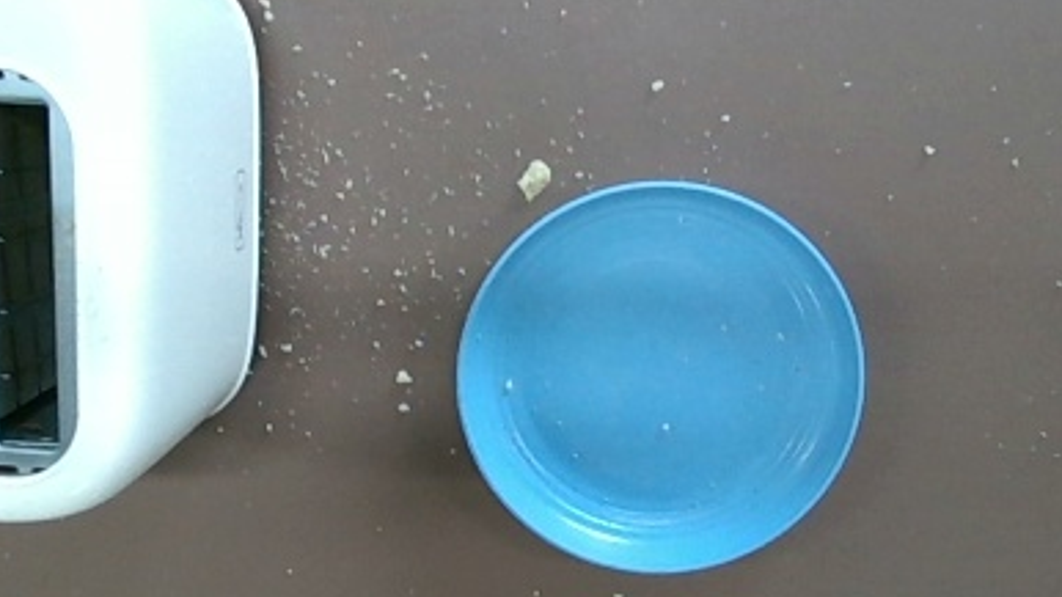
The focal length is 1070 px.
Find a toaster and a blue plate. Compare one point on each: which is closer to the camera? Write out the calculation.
Toaster: at (75, 72), depth ≈ 37.0 cm
Blue plate: at (661, 375), depth ≈ 53.9 cm
Comparison: 37.0 < 53.9
Answer: toaster
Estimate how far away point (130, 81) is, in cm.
38.0
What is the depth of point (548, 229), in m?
0.52
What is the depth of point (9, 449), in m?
0.40
